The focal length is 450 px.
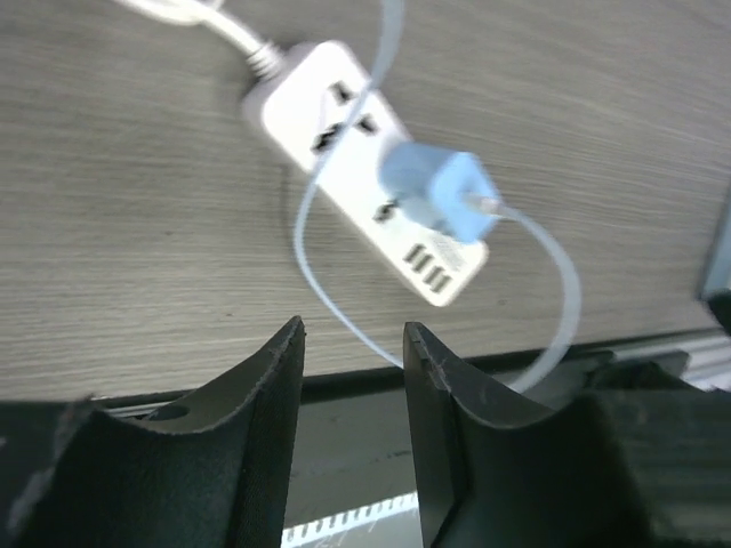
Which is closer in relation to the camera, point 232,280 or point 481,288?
point 232,280

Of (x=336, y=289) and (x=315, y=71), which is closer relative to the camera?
(x=315, y=71)

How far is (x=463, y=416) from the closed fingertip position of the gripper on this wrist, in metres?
0.079

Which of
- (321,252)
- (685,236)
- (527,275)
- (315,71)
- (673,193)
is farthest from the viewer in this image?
(685,236)

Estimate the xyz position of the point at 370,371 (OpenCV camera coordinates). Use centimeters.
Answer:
(0.3, 6.5, 30.8)

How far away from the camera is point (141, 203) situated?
20.1 centimetres

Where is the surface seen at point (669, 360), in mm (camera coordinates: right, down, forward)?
(362, 100, 530)

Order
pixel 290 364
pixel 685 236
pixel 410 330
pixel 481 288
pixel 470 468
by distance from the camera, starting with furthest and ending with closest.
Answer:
pixel 685 236 > pixel 481 288 > pixel 410 330 > pixel 290 364 > pixel 470 468

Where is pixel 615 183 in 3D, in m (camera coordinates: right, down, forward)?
(0.204, -0.077, 0.366)

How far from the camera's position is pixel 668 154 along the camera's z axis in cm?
38.9

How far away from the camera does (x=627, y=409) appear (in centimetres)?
3.4

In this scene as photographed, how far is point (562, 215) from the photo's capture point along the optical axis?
34.7cm

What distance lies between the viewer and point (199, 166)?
20.7 centimetres

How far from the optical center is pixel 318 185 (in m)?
0.209

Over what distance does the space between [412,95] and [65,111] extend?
0.166m

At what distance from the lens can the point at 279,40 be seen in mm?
205

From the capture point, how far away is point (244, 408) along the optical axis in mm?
79

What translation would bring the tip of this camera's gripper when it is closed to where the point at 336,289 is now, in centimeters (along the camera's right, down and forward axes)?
(-1.5, -1.0, 12.0)

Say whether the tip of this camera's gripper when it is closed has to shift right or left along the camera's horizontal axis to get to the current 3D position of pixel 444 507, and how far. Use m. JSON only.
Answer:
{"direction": "right", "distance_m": 0.017}

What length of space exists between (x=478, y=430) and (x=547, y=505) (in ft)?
0.048

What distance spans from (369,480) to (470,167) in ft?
0.847

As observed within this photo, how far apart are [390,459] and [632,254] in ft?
0.956

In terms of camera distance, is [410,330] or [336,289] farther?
[336,289]

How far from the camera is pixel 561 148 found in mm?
321

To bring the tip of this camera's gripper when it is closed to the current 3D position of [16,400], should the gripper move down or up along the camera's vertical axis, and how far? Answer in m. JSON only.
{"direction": "down", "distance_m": 0.039}

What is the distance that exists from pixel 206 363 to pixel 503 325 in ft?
0.753

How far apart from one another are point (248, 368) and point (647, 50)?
0.375 m
